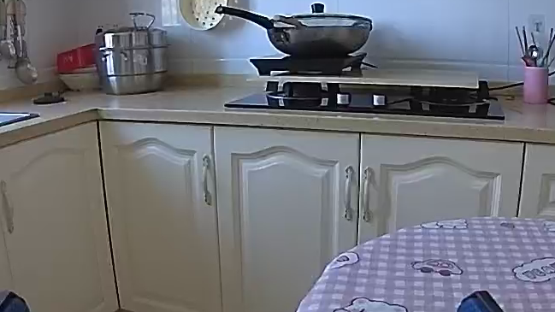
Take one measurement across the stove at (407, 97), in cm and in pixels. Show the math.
Physical size ≈ 77.5 cm
Edge pixels: (248, 94), (497, 100)
Size in pixels = √((497 - 248)² + (100 - 94)²) = 249 px
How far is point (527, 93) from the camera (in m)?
1.457
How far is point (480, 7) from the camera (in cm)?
159.5
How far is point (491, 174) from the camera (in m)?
1.167
